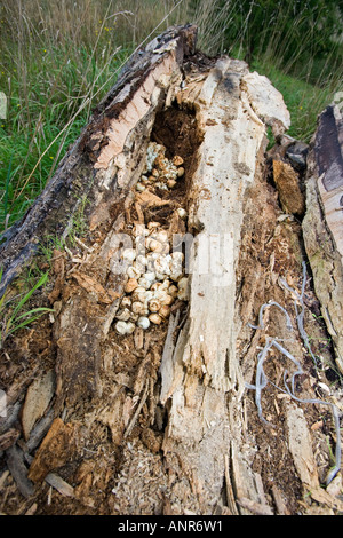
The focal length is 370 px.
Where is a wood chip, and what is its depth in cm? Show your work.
Pixel: (20, 471)
Endpoints: (10, 446), (28, 497)
Apparent size = sqrt((28 - 10)^2 + (497 - 446)^2) = 54 px
Actual size: about 6.9 cm
Depth = focal length * actual size / apparent size = 370 * 6.9 / 54 = 47.3 cm
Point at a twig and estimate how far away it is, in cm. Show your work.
Pixel: (137, 410)
Endpoints: (125, 437), (148, 378)
Apparent size = sqrt((148 - 125)^2 + (437 - 378)^2) = 63 px
Actual size: about 9.2 cm
Depth = focal length * actual size / apparent size = 370 * 9.2 / 63 = 54.0 cm
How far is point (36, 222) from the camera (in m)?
0.637
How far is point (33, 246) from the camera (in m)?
0.622
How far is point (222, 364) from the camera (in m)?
0.556
